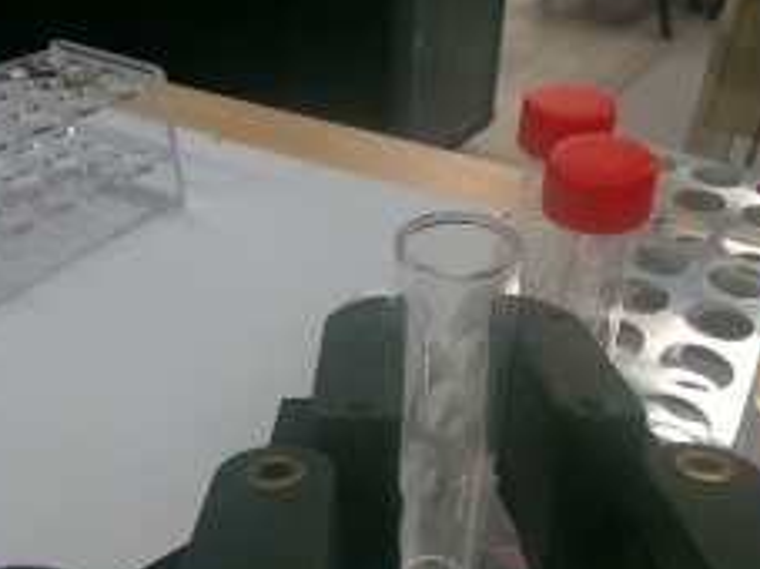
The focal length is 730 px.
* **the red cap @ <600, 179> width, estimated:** 1.9 centimeters.
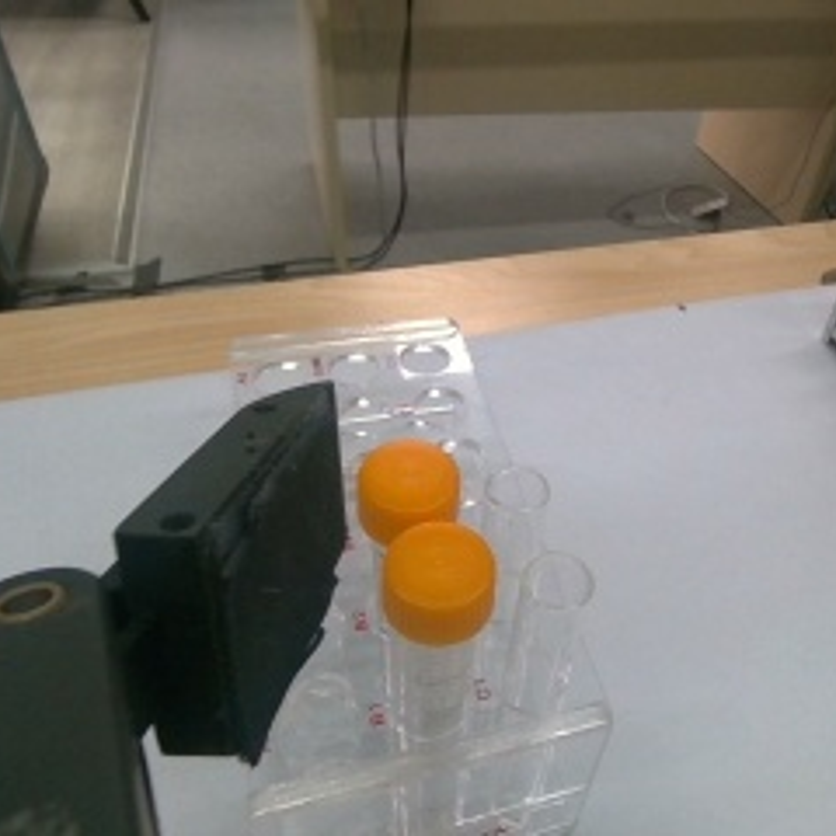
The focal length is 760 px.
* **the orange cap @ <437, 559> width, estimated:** 1.9 centimeters.
